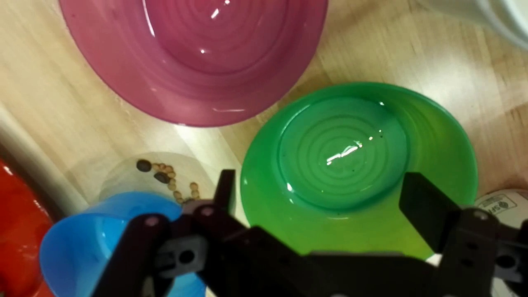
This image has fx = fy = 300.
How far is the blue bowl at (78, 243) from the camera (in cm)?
20.9
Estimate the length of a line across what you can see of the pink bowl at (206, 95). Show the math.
Actual size ≈ 10.3 cm
Edges: (88, 63), (308, 63)
Size in the image = 308 − 88 = 220 px
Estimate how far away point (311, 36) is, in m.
0.132
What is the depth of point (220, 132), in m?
0.201
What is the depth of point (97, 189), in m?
0.232
